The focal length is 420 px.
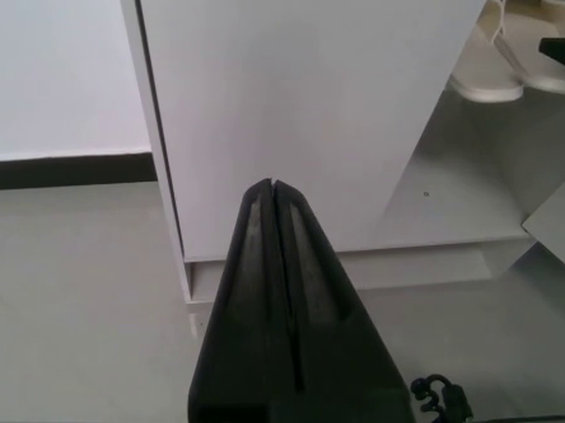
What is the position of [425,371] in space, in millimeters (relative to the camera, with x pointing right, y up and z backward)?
(170, -194, -518)

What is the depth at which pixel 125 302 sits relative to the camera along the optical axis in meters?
0.519

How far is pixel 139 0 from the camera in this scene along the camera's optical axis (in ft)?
0.716

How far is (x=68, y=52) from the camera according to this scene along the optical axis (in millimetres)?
460

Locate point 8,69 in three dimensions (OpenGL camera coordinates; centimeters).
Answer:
(-32.8, 17.1, -46.1)

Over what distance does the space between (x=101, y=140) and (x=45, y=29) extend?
16.1cm

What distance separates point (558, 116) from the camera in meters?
0.461

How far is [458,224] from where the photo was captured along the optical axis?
1.624 feet

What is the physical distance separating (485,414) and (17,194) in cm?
69.2

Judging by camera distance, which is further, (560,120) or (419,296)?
(419,296)

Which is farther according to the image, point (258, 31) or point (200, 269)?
point (200, 269)

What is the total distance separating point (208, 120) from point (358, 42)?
111 millimetres

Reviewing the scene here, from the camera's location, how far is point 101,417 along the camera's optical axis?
1.447ft

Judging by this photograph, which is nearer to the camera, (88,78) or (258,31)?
(258,31)

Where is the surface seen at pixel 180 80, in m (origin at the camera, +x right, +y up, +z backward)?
(-0.067, 0.084, -0.261)

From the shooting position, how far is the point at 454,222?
49.5cm

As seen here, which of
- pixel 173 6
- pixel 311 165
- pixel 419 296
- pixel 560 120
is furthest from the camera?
pixel 419 296

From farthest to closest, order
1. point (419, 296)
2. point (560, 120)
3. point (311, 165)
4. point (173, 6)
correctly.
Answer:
point (419, 296), point (560, 120), point (311, 165), point (173, 6)

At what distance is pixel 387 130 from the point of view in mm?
332

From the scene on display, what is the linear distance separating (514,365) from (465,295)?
0.098m

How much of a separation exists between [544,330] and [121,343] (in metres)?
0.536

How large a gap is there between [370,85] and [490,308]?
41.3cm

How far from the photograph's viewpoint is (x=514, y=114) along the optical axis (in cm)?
51.9
